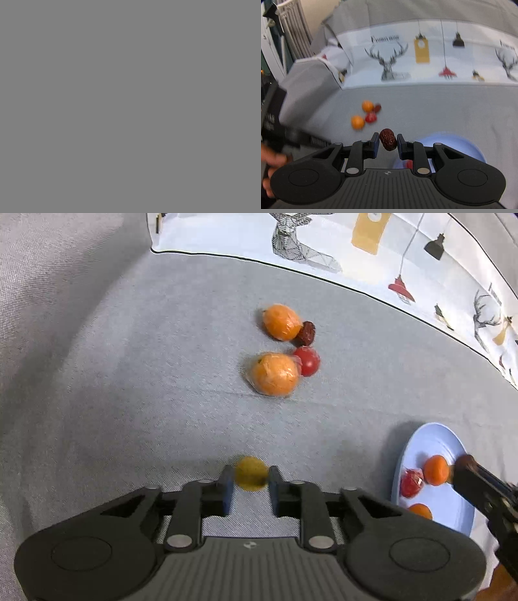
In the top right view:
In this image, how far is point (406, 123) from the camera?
31.1 centimetres

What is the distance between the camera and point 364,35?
1.526ft

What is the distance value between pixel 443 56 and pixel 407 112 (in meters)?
0.309

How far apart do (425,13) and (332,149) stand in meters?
0.545

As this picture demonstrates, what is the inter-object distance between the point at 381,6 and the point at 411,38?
209 millimetres

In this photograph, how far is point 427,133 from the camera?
0.277 metres

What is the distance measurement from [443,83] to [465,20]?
0.313 meters

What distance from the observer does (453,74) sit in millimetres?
423

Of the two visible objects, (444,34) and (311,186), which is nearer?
(311,186)

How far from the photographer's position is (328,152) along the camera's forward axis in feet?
0.249

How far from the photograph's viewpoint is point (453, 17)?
0.337 meters

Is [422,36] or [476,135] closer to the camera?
[476,135]

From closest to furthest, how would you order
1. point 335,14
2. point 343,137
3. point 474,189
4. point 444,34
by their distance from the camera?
point 474,189, point 343,137, point 444,34, point 335,14

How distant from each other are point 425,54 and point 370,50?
0.790ft

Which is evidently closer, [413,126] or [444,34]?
[413,126]

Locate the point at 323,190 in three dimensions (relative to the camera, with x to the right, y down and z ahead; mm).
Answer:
(-30, 38, 39)

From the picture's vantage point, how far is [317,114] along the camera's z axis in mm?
375

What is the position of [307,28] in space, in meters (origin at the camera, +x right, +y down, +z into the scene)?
(-0.654, -0.639, 0.643)

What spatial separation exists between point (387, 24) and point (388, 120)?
409 millimetres

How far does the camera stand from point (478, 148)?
19.0 centimetres

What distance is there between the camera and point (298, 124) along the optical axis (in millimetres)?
296

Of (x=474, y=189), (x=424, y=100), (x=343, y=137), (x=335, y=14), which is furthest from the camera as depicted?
(x=335, y=14)

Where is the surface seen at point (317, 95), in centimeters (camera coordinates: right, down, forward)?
(-24.9, -4.4, 36.2)
